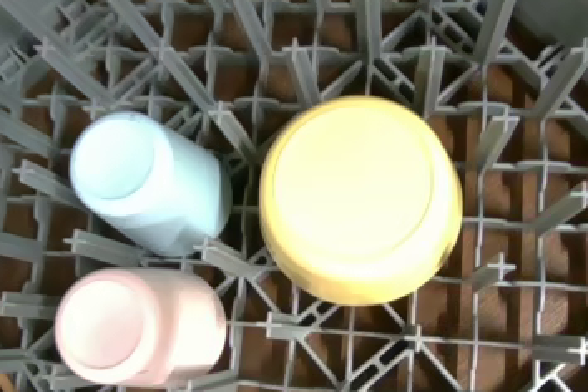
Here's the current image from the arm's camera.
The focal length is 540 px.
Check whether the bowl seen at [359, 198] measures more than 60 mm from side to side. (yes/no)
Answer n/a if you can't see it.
Yes.

